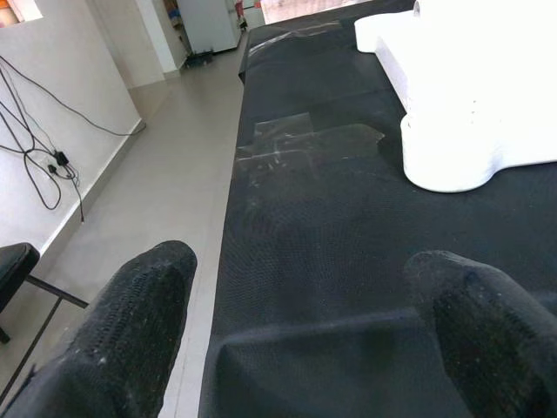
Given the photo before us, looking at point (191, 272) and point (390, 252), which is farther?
point (390, 252)

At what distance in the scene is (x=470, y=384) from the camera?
7.3 centimetres

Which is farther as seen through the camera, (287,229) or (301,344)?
(287,229)

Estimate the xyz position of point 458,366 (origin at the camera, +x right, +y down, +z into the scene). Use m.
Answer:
(0.039, 0.035, 0.077)

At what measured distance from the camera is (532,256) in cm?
19.1

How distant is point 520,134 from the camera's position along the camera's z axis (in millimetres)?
228

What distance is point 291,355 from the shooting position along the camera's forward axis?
18.4 centimetres

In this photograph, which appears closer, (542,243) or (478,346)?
(478,346)

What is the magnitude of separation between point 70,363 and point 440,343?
7.7 cm

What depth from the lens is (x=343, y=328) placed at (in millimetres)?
190

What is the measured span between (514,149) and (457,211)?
57mm

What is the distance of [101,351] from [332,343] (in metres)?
0.144

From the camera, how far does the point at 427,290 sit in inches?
3.45

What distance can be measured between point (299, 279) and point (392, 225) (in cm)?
7.3

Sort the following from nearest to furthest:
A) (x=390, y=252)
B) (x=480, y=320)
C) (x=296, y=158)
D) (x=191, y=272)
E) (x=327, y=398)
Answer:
(x=480, y=320) < (x=191, y=272) < (x=327, y=398) < (x=390, y=252) < (x=296, y=158)

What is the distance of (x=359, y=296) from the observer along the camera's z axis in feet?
0.666

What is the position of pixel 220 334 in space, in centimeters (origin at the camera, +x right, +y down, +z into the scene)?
(-3.3, 7.1, 19.9)

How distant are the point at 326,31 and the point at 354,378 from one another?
0.690 m

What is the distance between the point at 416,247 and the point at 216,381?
0.138 m

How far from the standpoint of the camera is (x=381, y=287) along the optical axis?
0.204 metres

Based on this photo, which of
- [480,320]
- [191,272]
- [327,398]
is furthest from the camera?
[327,398]

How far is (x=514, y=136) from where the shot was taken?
0.229 m

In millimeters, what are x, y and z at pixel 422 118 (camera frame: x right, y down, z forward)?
(96, -60, 238)
